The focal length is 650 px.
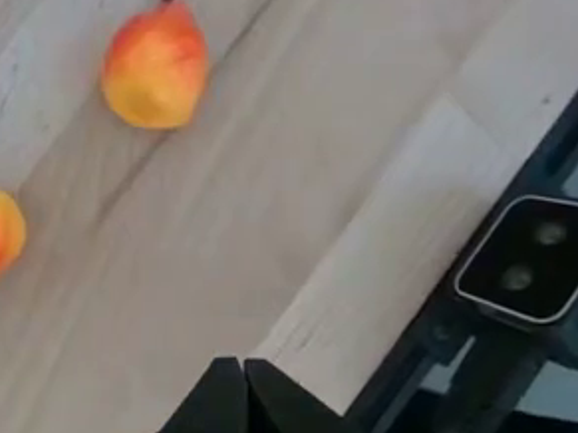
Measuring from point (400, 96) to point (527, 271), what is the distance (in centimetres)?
7.1

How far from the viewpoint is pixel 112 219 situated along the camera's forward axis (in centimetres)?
19.1

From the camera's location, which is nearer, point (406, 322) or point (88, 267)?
point (88, 267)

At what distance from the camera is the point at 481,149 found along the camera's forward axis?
0.25 metres

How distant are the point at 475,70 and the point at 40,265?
0.16 metres

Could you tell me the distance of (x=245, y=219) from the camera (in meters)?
0.21

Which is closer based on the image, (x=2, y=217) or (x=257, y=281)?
(x=2, y=217)

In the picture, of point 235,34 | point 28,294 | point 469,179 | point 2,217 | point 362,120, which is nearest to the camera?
point 2,217

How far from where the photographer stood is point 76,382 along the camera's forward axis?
0.19 m

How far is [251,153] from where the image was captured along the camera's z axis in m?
0.21

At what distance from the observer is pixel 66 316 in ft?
0.61

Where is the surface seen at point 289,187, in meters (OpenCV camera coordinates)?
(-0.001, -0.009, 0.216)

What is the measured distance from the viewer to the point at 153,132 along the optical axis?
19.4 centimetres

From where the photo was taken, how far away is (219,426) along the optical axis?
7.7 cm

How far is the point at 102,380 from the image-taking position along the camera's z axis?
194 millimetres

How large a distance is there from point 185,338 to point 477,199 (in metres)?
0.12

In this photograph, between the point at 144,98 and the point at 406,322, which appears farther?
the point at 406,322

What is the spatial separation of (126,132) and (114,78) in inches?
1.00

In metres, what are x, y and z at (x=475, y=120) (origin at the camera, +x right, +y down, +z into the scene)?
(0.065, -0.034, 0.247)

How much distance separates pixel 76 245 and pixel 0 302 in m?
0.03

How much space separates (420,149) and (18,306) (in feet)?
0.48

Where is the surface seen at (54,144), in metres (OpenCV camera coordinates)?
(-0.068, -0.021, 0.181)

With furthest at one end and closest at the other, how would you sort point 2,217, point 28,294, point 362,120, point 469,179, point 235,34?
1. point 469,179
2. point 362,120
3. point 235,34
4. point 28,294
5. point 2,217
